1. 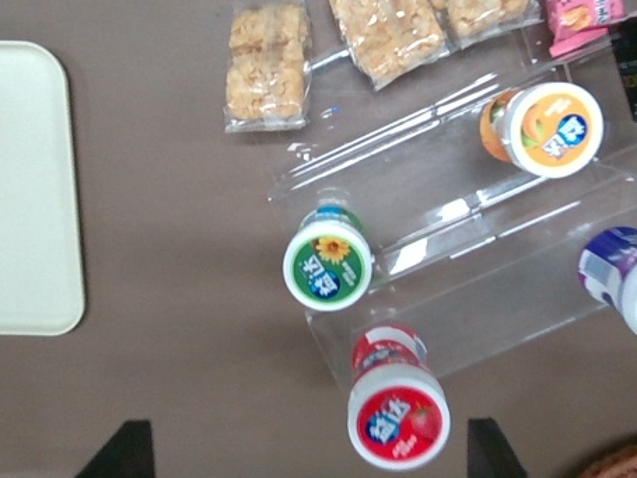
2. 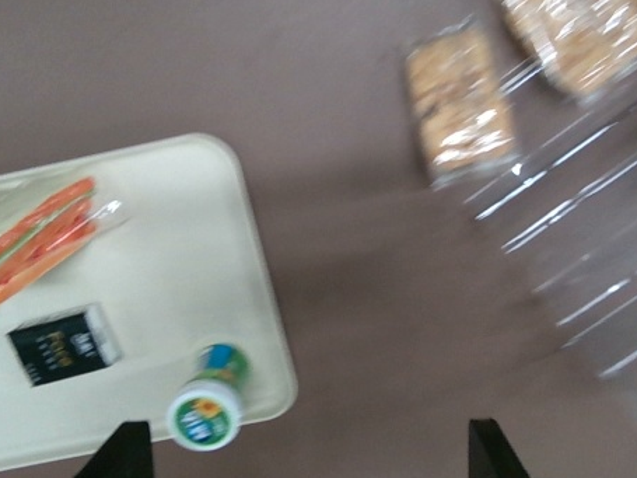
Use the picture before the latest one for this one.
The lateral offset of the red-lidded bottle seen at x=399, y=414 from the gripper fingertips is four centimetres right.
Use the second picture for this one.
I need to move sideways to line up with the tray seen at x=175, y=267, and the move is fourteen centimetres left.
